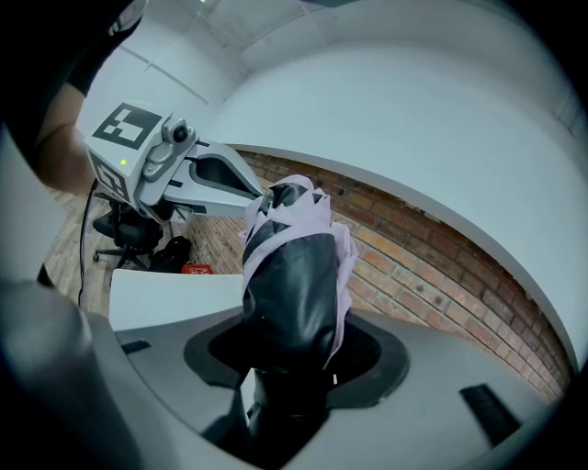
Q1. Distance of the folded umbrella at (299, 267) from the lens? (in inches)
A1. 3.0 inches

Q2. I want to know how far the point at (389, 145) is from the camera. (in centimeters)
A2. 35.0 centimeters

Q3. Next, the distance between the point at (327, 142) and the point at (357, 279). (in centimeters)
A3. 52.7 centimeters

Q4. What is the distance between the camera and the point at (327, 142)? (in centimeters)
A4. 47.0 centimeters

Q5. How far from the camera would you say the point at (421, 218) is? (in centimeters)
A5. 38.8 centimeters

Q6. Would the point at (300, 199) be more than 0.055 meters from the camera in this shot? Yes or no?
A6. Yes

